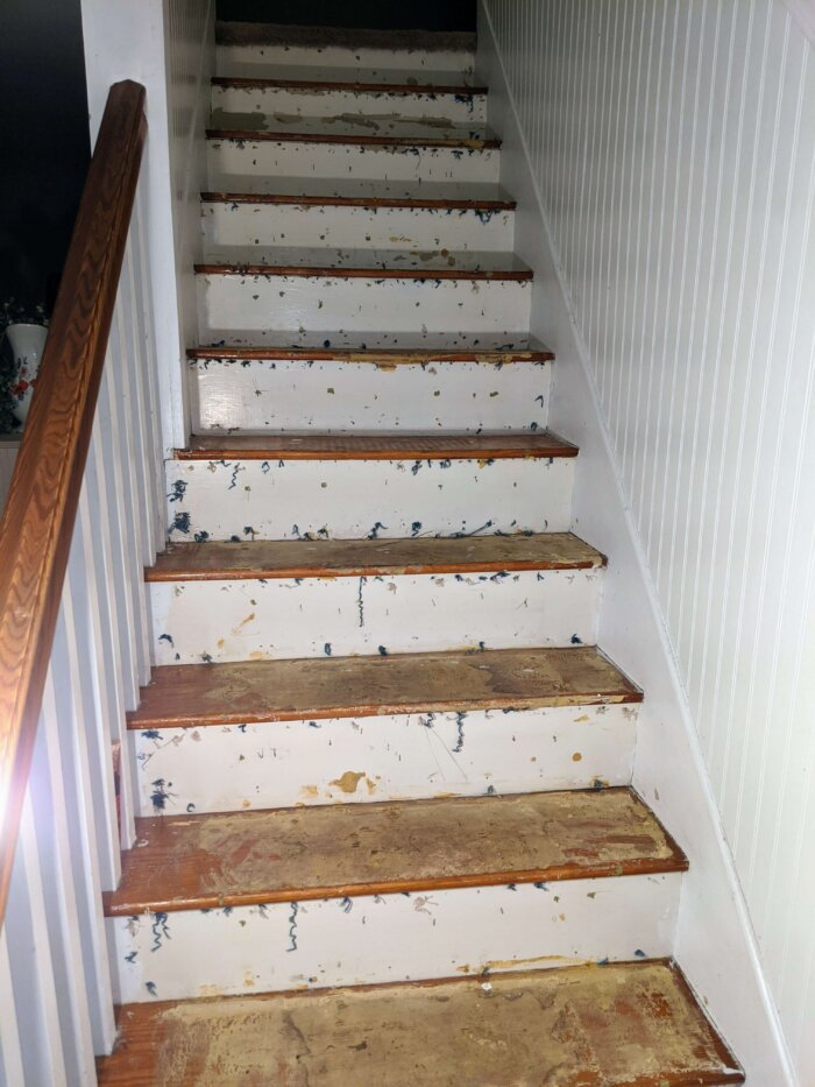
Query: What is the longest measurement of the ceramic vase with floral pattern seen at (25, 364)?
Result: Approximately 0.3 m
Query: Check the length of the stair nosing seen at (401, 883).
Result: Approximately 0.9 m
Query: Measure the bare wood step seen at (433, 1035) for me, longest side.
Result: Approximately 0.9 m
